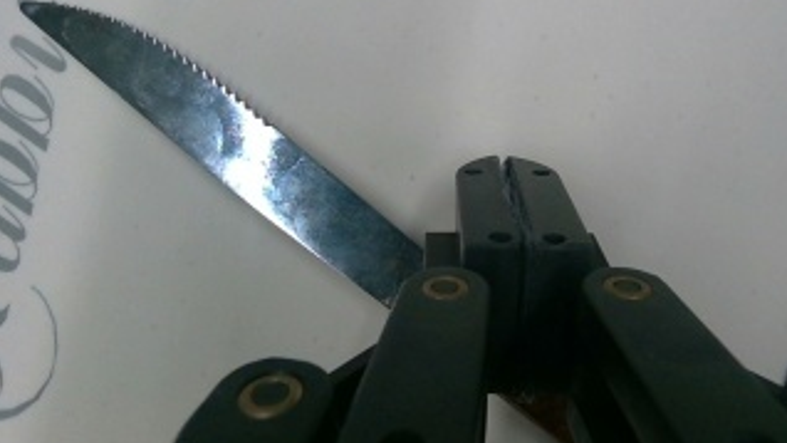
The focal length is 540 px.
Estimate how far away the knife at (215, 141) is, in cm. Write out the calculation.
Actual size ≈ 1.6 cm
Edges: (198, 163), (247, 103)
Size in pixels = √((247 − 198)² + (163 − 103)²) = 77 px
Distance from the camera = focal length × actual size ÷ size in pixels = 540 × 1.6 ÷ 77 = 11.2 cm
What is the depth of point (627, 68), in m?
0.111
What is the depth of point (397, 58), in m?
0.110
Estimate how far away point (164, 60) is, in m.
0.109
